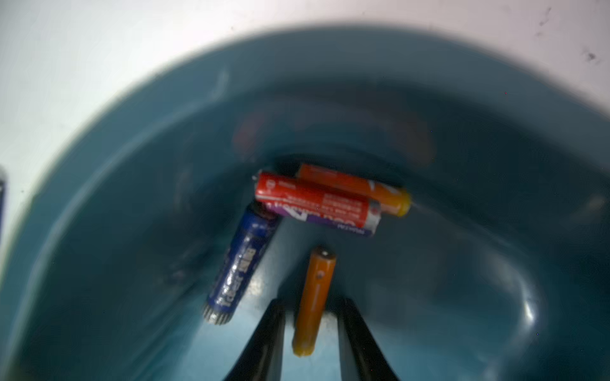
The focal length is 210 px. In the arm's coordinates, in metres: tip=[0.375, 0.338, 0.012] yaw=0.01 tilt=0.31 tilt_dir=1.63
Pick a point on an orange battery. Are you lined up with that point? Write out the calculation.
Orange battery: at (322, 259)
Spot straight below the gripper: (306, 311)
Offset right in the image ≈ 0.006 m
Offset up in the image ≈ 0.026 m
Image right, in the arm's axes = (cos(yaw), sin(yaw)) = (cos(0.01), sin(0.01)) = (1.000, 0.010)
Image up, in the arm's axes = (-sin(yaw), cos(yaw)) = (-0.010, 1.000)
Move = offset right · image right + offset up · image up = 0.006 · (1.000, 0.010) + 0.026 · (-0.010, 1.000) = (0.006, 0.026) m
Goal = tip + move = (0.375, 0.338) + (0.006, 0.026) = (0.381, 0.364) m
Length of the move = √(0.006² + 0.026²) = 0.027 m
Lined up (within 0.02 m)? 0.027 ≥ 0.02, so no
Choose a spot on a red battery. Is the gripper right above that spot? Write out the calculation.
Red battery: at (314, 203)
Spot straight below the gripper: (306, 311)
Offset right in the image ≈ 0.002 m
Offset up in the image ≈ 0.049 m
Image right, in the arm's axes = (cos(yaw), sin(yaw)) = (cos(0.01), sin(0.01)) = (1.000, 0.010)
Image up, in the arm's axes = (-sin(yaw), cos(yaw)) = (-0.010, 1.000)
Move = offset right · image right + offset up · image up = 0.002 · (1.000, 0.010) + 0.049 · (-0.010, 1.000) = (0.002, 0.049) m
Goal = tip + move = (0.375, 0.338) + (0.002, 0.049) = (0.377, 0.387) m
Length of the move = √(0.002² + 0.049²) = 0.049 m
Lined up (within 0.02 m)? 0.049 ≥ 0.02, so no
